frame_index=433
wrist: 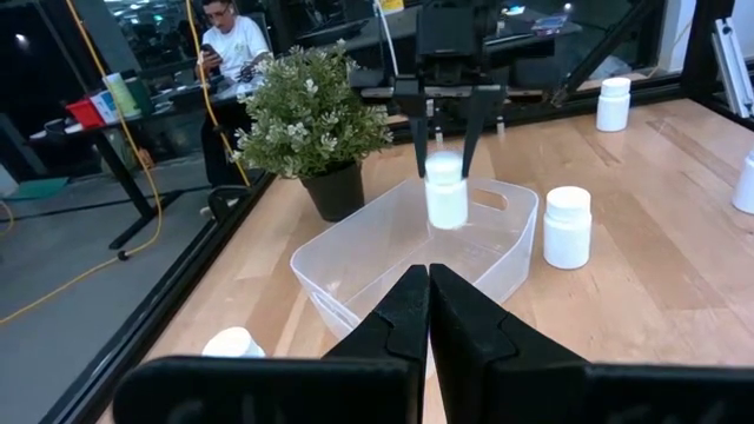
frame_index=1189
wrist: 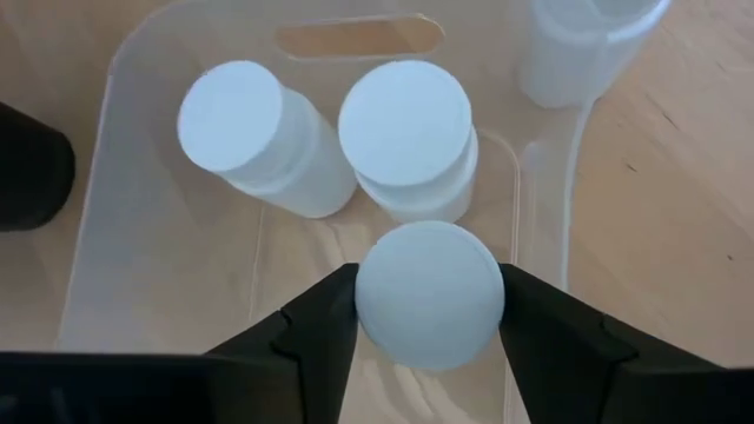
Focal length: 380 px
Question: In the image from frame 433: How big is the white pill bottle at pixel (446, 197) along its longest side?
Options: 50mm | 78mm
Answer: 78mm

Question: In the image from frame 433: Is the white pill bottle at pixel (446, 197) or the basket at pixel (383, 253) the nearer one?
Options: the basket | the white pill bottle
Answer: the white pill bottle

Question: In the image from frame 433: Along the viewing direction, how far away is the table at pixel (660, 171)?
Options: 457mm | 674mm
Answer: 457mm

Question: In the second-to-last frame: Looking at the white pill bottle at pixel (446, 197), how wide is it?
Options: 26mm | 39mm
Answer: 39mm

